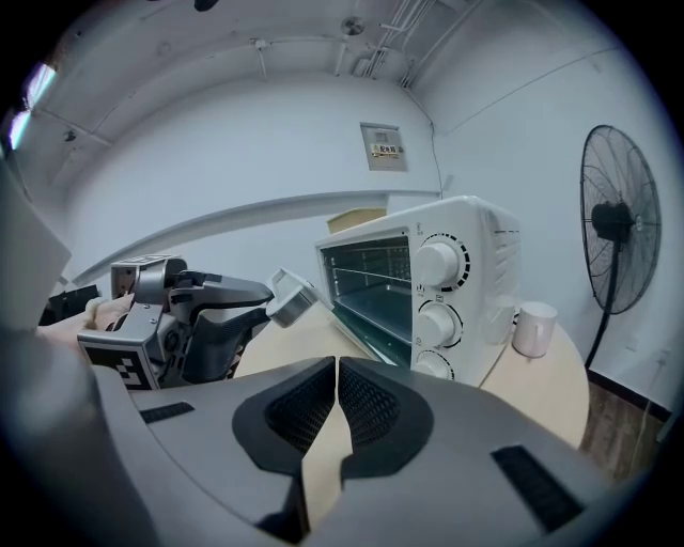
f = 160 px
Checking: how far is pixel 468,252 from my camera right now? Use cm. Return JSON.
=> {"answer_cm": 10.5}
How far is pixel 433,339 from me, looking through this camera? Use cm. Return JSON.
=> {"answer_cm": 13.3}
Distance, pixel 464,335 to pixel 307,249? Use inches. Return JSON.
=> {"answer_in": 54.7}
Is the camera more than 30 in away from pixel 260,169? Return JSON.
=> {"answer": true}
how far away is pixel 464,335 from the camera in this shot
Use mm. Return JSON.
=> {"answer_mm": 118}
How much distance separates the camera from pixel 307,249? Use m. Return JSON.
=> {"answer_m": 1.414}
